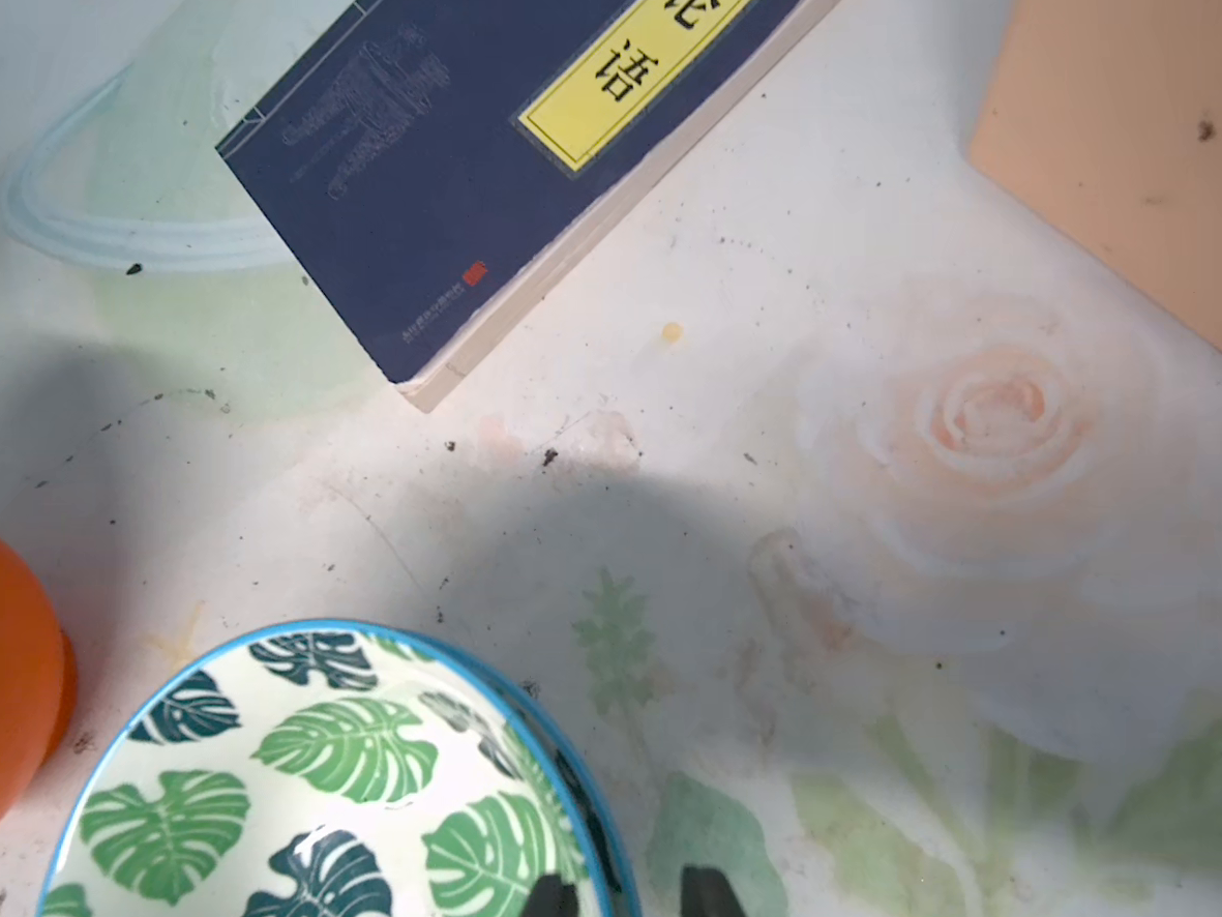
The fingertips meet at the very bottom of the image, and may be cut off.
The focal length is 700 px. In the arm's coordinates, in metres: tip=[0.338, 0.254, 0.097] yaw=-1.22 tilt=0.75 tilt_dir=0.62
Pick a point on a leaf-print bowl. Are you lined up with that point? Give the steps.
Leaf-print bowl: at (322, 822)
Spot straight below the gripper: (693, 806)
Error right in the image ≈ -0.083 m
Error up in the image ≈ -0.003 m
Image right, in the arm's axes = (cos(yaw), sin(yaw)) = (cos(-1.22), sin(-1.22)) = (0.344, -0.939)
Image up, in the arm's axes = (-sin(yaw), cos(yaw)) = (0.939, 0.344)
Move = error right × image right + error up × image up = -0.083 × (0.344, -0.939) + (-0.003) × (0.939, 0.344) = (-0.031, 0.077) m
Goal = tip + move = (0.338, 0.254) + (-0.031, 0.077) = (0.307, 0.331) m
Length of the move = √((-0.031)² + 0.077²) = 0.083 m
Lined up (within 0.02 m)? 0.083 ≥ 0.02, so no
